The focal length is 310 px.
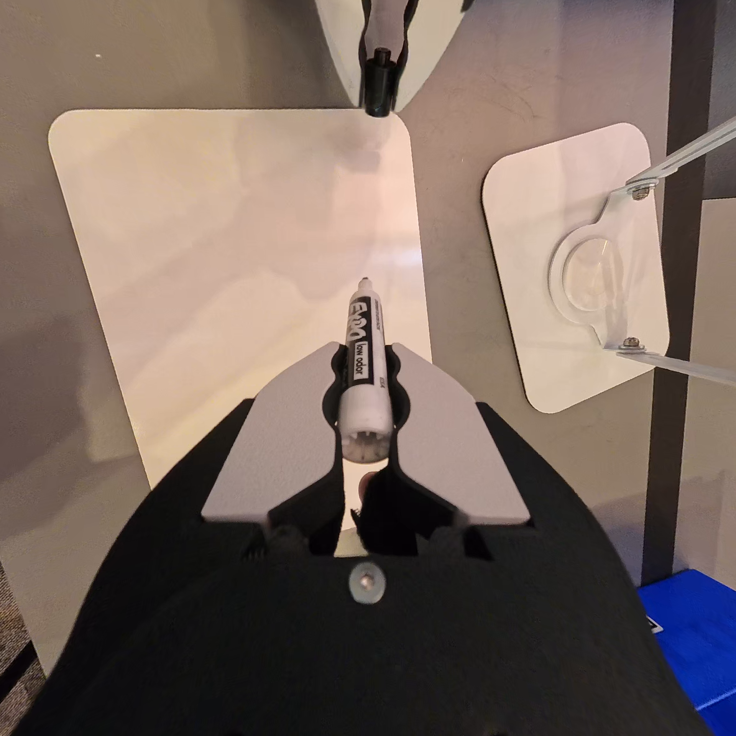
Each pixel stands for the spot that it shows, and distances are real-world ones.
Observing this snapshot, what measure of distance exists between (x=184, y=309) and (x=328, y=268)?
0.343ft

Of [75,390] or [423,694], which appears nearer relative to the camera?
[423,694]

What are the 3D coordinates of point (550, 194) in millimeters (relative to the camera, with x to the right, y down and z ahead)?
(154, -146, 261)

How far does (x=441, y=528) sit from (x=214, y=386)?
210mm

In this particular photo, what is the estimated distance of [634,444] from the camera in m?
0.329

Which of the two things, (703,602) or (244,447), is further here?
(703,602)

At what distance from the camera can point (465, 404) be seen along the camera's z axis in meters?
0.094

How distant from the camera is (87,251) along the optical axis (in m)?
0.197

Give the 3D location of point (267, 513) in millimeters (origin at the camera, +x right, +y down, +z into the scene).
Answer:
(-21, 30, 63)

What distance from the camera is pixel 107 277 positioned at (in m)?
0.202

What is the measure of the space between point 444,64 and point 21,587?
485mm

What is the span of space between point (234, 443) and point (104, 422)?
20.2 centimetres

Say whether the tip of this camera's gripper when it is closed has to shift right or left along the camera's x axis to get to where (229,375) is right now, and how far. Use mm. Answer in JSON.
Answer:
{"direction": "left", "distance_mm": 102}

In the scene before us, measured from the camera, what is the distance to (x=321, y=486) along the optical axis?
6.9 centimetres

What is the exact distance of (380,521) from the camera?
0.259m

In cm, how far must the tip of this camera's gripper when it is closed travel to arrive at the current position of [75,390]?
20.6

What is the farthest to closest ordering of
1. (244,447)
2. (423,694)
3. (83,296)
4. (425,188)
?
1. (425,188)
2. (83,296)
3. (244,447)
4. (423,694)

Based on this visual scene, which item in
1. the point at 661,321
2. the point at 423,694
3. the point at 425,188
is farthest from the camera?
the point at 661,321

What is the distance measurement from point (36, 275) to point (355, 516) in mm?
280

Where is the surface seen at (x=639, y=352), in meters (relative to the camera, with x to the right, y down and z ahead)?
(0.239, -0.014, 0.271)

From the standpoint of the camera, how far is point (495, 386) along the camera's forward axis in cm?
28.1

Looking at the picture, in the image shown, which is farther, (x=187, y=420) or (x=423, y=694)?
(x=187, y=420)

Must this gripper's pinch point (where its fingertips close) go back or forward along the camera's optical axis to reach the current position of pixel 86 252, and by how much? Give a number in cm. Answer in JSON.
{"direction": "forward", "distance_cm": 5.3}

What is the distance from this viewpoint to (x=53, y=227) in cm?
19.1

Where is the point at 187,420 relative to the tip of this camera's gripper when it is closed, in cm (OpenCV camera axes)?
(-13.1, 4.7, 8.1)

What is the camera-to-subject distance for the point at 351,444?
0.093 m

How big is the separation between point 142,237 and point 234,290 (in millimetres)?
63
